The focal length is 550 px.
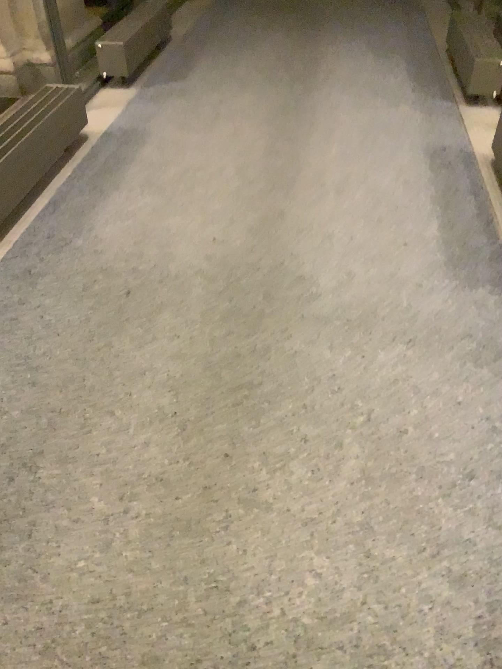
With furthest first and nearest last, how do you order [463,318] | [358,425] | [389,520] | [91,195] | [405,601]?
1. [91,195]
2. [463,318]
3. [358,425]
4. [389,520]
5. [405,601]

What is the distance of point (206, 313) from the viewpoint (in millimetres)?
2107

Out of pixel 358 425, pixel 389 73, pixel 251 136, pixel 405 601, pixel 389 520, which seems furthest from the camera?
pixel 389 73

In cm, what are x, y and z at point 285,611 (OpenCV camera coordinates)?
(8, 67, 130)

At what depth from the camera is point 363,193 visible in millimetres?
2811

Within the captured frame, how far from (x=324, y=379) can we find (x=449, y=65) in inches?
121

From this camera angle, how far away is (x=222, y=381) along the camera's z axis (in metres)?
1.85

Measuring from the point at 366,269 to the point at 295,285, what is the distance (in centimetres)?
32

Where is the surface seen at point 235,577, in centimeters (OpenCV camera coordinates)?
(-4, 61, 136)

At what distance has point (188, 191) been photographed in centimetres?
282

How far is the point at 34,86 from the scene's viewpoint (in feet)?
12.3

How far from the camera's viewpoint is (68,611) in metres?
1.30

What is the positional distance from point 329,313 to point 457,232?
2.85ft

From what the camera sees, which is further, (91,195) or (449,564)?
(91,195)

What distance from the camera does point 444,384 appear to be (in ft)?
6.04

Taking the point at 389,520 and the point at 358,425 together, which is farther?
the point at 358,425

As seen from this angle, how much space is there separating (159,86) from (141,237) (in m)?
2.02

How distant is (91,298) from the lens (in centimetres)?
217

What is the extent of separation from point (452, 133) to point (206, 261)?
200 centimetres

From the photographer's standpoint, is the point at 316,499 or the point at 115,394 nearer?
the point at 316,499

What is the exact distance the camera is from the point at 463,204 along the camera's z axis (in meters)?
2.75

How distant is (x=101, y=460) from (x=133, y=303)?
722 mm

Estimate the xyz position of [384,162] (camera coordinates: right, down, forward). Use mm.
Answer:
(751, -923, 3088)
